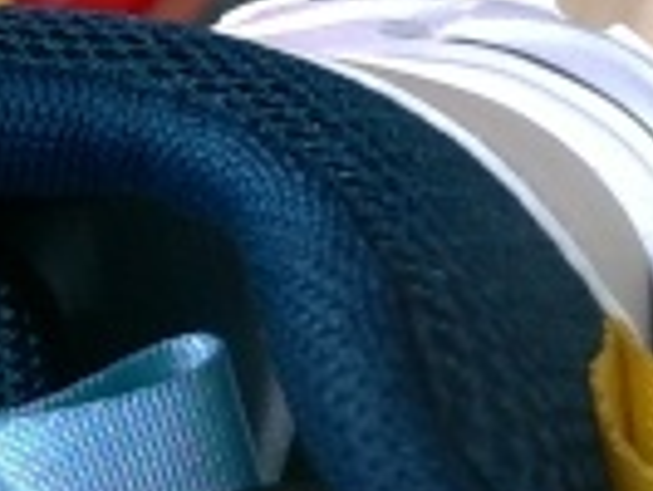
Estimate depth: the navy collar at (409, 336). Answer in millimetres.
It's about 76mm away.
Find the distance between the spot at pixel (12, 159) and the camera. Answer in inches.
About 4in.
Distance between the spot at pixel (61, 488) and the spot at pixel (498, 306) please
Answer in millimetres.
Best guess: 46mm.
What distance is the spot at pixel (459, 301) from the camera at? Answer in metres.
It's 0.08m away.
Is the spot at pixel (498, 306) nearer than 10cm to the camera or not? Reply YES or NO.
YES
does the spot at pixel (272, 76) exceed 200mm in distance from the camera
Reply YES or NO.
NO
